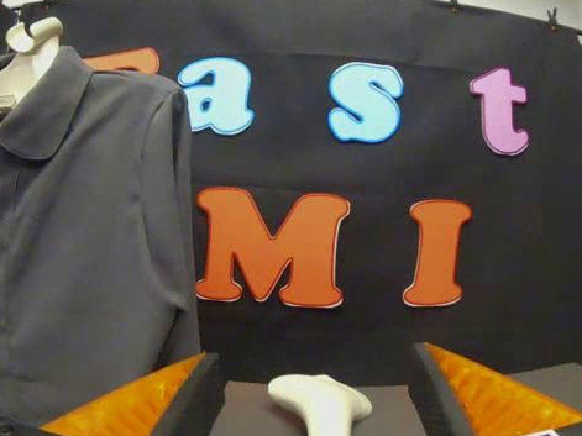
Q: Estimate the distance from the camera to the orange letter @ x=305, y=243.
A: 101.5 cm
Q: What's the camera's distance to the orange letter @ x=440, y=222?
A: 105.2 cm
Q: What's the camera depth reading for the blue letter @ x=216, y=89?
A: 106.8 cm
